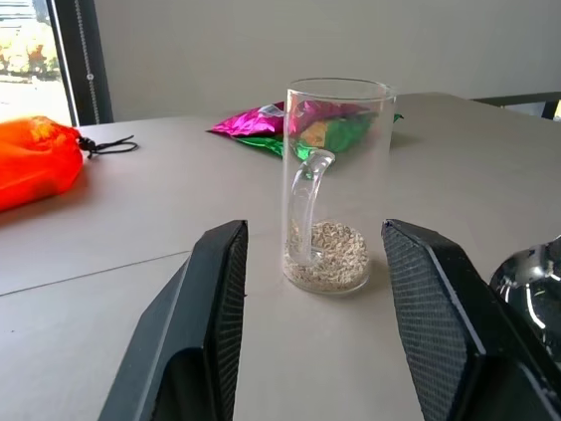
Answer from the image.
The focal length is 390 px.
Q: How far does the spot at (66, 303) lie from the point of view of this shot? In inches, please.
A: 9.1 inches
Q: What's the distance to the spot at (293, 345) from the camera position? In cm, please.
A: 20.6 centimeters
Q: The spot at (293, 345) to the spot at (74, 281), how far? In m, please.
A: 0.149 meters
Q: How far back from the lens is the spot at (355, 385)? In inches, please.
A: 7.2 inches
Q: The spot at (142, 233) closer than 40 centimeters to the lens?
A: yes
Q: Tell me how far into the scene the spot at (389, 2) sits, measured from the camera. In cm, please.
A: 86.0 centimeters
